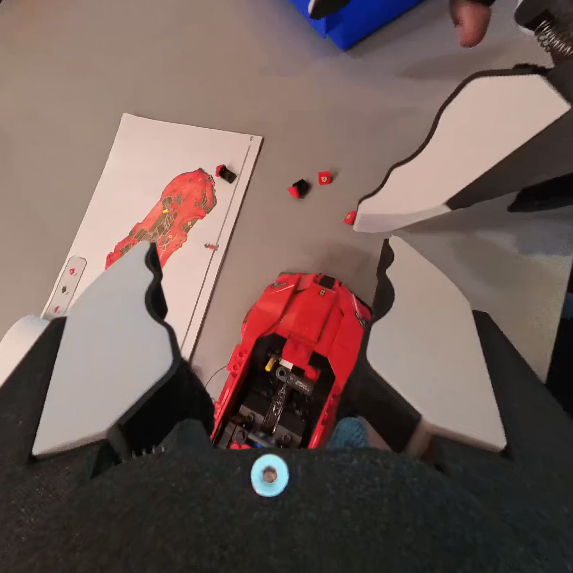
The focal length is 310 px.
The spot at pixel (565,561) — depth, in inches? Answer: 2.0
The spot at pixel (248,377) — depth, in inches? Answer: 8.0
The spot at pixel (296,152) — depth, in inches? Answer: 8.9
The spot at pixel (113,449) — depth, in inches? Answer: 2.4
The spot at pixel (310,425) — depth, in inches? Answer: 7.7
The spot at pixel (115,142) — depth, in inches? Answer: 9.7
